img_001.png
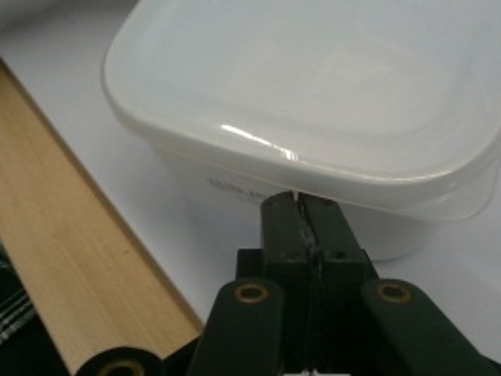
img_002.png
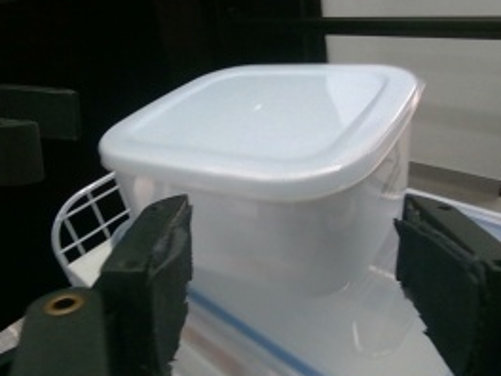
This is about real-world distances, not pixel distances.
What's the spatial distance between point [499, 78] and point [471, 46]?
14.7 cm
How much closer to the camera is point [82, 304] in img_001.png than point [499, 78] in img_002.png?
121.5 cm
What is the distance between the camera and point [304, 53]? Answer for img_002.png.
132.9 cm
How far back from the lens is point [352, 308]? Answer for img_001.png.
7.4 cm
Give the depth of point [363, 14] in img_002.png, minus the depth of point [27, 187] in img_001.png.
131.9 cm
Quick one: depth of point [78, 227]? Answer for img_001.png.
18.9 cm
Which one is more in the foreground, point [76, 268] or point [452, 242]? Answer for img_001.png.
point [452, 242]
